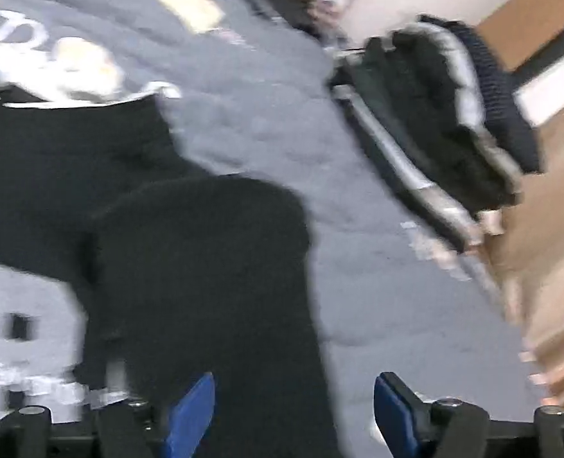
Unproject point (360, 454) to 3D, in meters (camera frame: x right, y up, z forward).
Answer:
(0.048, -0.137, 0.269)

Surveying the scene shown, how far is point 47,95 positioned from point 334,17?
1.493m

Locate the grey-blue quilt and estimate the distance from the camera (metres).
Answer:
[255, 110], 0.509 metres

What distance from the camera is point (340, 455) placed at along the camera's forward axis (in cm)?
23.4

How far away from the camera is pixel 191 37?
54.6 centimetres

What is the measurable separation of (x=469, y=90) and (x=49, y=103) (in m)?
0.639

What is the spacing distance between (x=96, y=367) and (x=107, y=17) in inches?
13.89

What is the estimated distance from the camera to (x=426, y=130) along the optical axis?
2.397ft

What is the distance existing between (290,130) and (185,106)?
0.586 feet

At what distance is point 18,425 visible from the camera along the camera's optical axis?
0.080m

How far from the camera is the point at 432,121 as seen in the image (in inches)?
28.76

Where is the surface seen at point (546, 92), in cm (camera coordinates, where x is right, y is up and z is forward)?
(101.3, 54.6, 160.5)

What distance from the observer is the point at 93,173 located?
0.775 ft

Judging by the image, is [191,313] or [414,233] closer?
[191,313]

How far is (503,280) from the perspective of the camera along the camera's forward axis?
1469 millimetres

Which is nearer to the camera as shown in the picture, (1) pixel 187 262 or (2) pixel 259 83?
(1) pixel 187 262

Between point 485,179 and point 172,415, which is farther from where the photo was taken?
point 485,179

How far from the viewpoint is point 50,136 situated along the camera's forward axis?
0.745 ft
